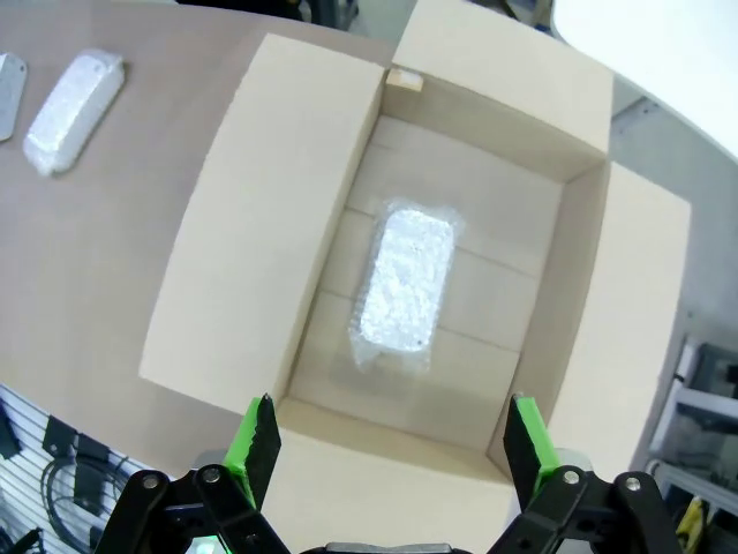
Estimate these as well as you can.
In the depth comparison of the bubble-wrapped clock at 73,97 and point 715,373, the closer one is the bubble-wrapped clock at 73,97.
In the depth comparison of point 507,134 and the open cardboard box at 288,185, the closer one is the open cardboard box at 288,185.
In the depth comparison of point 30,474 and point 172,167, the closer one is point 172,167.
In the depth comparison of point 605,32 and point 42,137, the closer one is point 42,137.
The actual distance between the open cardboard box at 288,185 and the bubble-wrapped clock at 73,97 is close to 34.4cm.
The camera depth at point 306,449 is 34.7cm.
Point 42,137 and point 605,32 are 83.7cm apart.
The distance separating point 507,134 and point 306,449 is roughly 37.8cm.
